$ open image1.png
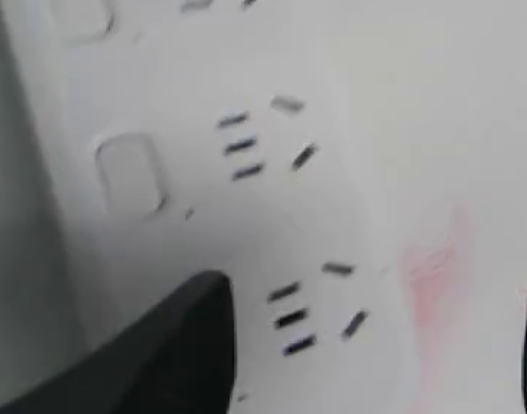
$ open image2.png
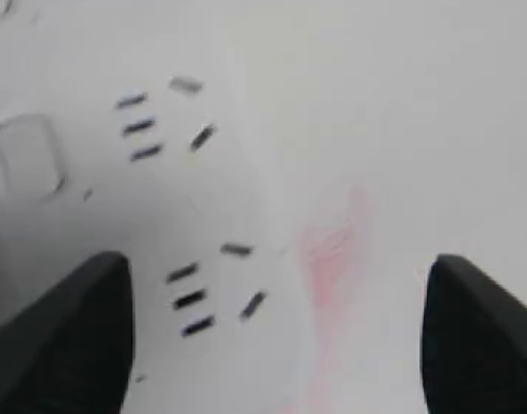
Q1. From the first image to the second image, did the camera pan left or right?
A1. Right.

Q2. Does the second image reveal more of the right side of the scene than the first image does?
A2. Yes.

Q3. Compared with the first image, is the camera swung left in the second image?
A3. No.

